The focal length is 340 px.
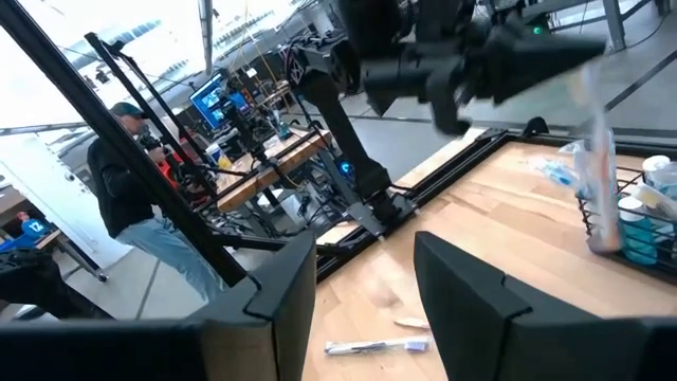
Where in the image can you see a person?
(133, 201)

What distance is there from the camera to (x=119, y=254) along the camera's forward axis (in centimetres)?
572.7

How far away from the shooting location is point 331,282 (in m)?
0.764

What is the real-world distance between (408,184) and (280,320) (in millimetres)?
915

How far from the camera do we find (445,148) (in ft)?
3.323

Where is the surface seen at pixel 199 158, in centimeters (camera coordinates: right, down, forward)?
(-107.0, -23.0, 266.2)

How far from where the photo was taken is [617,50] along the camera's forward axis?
2.851m

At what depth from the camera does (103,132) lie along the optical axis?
59.3 centimetres

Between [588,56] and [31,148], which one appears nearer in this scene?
[588,56]

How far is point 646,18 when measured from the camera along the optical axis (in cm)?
302.9

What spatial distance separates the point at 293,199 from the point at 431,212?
8.719 ft

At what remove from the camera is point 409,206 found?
2.664 feet

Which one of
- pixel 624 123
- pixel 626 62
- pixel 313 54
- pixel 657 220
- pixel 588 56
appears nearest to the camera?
pixel 588 56

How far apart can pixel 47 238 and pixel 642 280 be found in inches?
253.75

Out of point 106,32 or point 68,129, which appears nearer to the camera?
point 106,32

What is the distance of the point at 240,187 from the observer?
6.691 ft

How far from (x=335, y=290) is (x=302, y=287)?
0.684 metres

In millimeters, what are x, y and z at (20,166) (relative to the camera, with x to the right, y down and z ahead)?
(-4715, -313, 5070)
